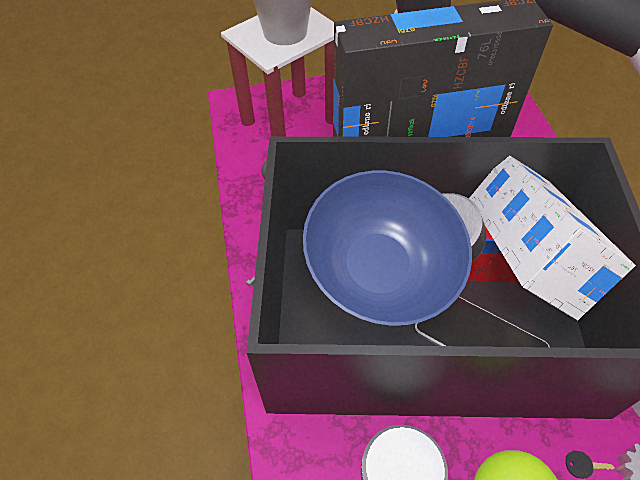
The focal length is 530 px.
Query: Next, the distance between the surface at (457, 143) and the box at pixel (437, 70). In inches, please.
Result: 3.4 inches
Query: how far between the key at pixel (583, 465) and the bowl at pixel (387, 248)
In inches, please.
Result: 12.0 inches
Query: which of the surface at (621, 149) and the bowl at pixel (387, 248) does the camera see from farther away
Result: the surface at (621, 149)
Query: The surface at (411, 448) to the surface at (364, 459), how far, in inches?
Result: 1.9 inches
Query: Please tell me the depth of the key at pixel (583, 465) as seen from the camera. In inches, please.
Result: 21.7 inches
